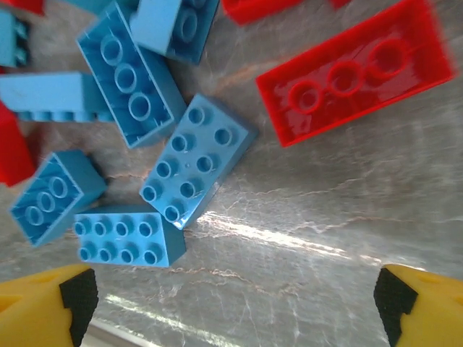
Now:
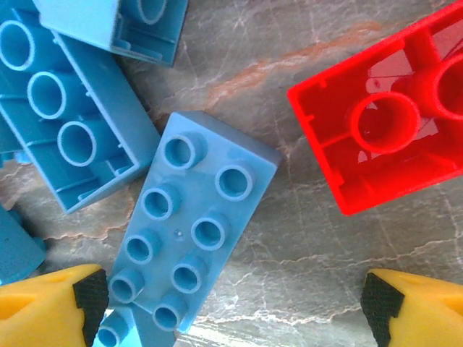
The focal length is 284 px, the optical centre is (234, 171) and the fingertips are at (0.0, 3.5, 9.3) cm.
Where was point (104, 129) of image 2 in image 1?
[156, 99]
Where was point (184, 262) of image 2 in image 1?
[187, 180]
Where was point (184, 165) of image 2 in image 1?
[198, 123]
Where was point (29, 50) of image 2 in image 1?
[119, 54]
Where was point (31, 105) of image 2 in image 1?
[116, 84]
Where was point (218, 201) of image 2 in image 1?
[213, 146]
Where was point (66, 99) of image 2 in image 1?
[136, 81]
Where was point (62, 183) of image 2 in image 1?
[128, 131]
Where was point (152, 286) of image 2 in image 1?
[167, 193]
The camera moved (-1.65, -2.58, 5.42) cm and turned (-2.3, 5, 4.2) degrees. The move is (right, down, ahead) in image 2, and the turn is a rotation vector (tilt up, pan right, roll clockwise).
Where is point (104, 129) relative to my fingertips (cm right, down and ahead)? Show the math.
Same point in image 1: (156, 99)
Lens distortion: small
Without the rotation = (156, 99) rotated by (2.3, -5, -4.2) degrees = (122, 92)
Disparity in y = 92 − 129 = -37 px
Pixels from centre = 92 − 171 = -79 px
Depth = (focal length × move down − pixels from centre × move ahead) / disparity = (284 × (-2.58) − (-79) × 5.42) / (-37) = (-732.72 − (-428.18)) / (-37) = -304.54 / (-37) = 8.2 cm
Right of the camera = (x − centre x) × depth / focal length = (104 − 234) × 8.2 / 284 = -3.8 cm
Down from the camera = (y − centre y) × depth / focal length = (129 − 171) × 8.2 / 284 = -1.2 cm
Offset = (right, down, depth) − fingertips = (-3.8, -1.2, 8.2) − (0.0, 3.5, 9.3) = (-3.8, -4.7, -1.1) cm
If I closed now, would that point be between the fingertips? no
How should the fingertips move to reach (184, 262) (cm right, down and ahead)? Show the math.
Same point in image 1: (187, 180)
Lens distortion: small
Without the rotation = (187, 180) rotated by (2.3, -5, -4.2) degrees = (162, 173)
Disparity in y = 173 − 262 = -89 px
Pixels from centre = 173 − 171 = 2 px
Depth = (focal length × move down − pixels from centre × move ahead) / disparity = (284 × (-2.58) − 2 × 5.42) / (-89) = (-732.72 − 10.84) / (-89) = -743.56 / (-89) = 8.4 cm
Right of the camera = (x − centre x) × depth / focal length = (184 − 234) × 8.4 / 284 = -1.5 cm
Down from the camera = (y − centre y) × depth / focal length = (262 − 171) × 8.4 / 284 = 2.7 cm
Offset = (right, down, depth) − fingertips = (-1.5, 2.7, 8.4) − (0.0, 3.5, 9.3) = (-1.5, -0.8, -0.9) cm
If I closed now, would that point be between the fingertips? maybe
